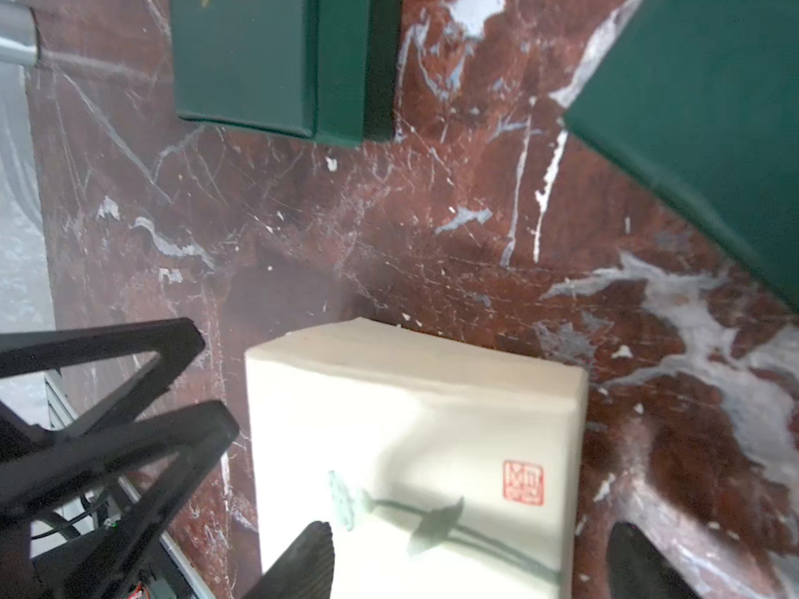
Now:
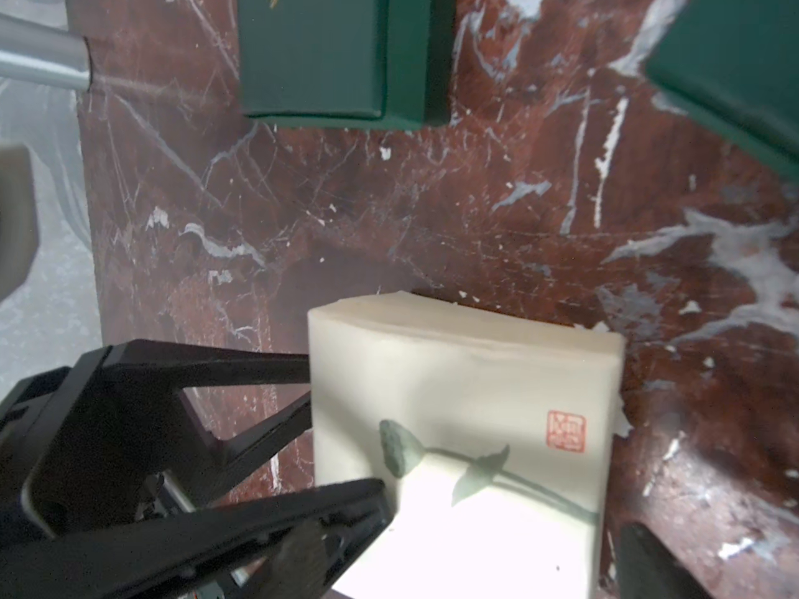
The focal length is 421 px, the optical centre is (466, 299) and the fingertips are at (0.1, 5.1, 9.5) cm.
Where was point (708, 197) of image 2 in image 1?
[642, 242]
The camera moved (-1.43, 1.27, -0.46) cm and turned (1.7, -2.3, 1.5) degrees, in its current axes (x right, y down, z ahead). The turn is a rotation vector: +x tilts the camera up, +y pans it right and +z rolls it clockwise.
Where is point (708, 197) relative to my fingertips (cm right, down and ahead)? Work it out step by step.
In image 1: (642, 242)
Lens distortion: small
Without the rotation = (642, 242) rotated by (-1.7, 2.3, -1.5) degrees = (660, 249)
Parallax in y = 249 - 197 = 52 px
Pixels from centre = 249 - 299 = -50 px
Depth = (focal length * move down - pixels from centre * move ahead) / parallax = (421 * 1.27 - (-50) * (-0.46)) / 52 = (534.67 - 23) / 52 = 511.67 / 52 = 9.8 cm
Right of the camera ~ 5.7 cm
Down from the camera ~ -2.2 cm
From the fingertips = (right, down, depth) - fingertips = (5.7, -2.2, 9.8) - (0.1, 5.1, 9.5) = (5.6, -7.3, 0.3) cm
Between the fingers? no
